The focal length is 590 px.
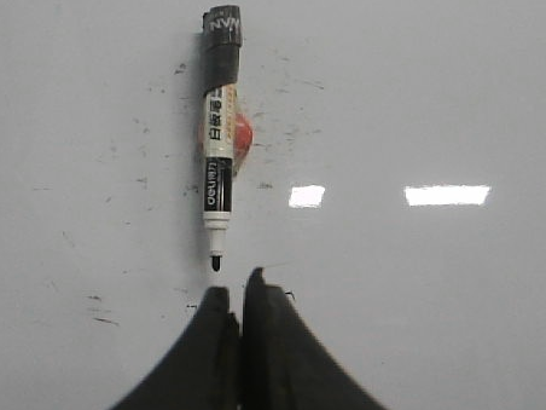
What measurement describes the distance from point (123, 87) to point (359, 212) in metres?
0.148

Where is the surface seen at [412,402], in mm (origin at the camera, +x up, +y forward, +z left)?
(-106, 328, -75)

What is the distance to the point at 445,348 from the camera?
0.330 meters

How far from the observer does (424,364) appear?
32.9 centimetres

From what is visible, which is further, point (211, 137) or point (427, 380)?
point (427, 380)

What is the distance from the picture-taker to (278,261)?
32.9cm

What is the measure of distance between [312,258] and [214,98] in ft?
0.336

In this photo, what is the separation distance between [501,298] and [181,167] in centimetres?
18.9

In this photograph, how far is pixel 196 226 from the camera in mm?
327

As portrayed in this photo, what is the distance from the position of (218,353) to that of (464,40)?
292mm

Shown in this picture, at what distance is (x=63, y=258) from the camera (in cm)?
32.2

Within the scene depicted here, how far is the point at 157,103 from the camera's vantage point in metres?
0.326

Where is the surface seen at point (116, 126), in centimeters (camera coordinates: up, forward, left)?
(4.4, 32.5, 8.7)

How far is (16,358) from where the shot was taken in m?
0.322

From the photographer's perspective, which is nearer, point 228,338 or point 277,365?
point 277,365

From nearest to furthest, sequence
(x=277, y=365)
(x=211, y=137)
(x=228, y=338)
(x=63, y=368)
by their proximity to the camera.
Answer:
1. (x=277, y=365)
2. (x=228, y=338)
3. (x=211, y=137)
4. (x=63, y=368)

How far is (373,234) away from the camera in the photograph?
0.331 m

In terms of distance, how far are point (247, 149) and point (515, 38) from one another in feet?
0.534

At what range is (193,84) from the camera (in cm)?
32.8

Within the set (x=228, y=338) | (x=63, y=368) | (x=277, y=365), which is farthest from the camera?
(x=63, y=368)

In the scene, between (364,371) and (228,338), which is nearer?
(228,338)

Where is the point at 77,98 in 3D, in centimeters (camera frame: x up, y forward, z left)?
(5.9, 32.5, 10.8)

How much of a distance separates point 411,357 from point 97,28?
251 millimetres
